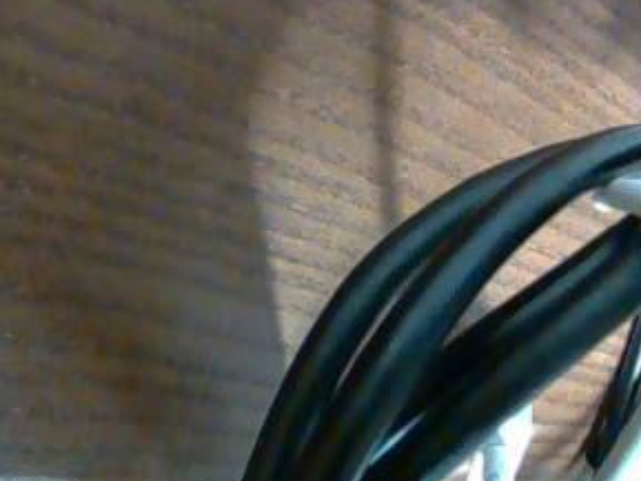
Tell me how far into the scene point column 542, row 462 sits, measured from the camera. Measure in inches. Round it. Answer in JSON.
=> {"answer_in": 6}
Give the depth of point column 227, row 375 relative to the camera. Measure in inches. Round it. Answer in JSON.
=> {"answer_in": 4}
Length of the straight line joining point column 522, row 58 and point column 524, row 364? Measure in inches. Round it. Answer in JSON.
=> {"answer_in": 2}
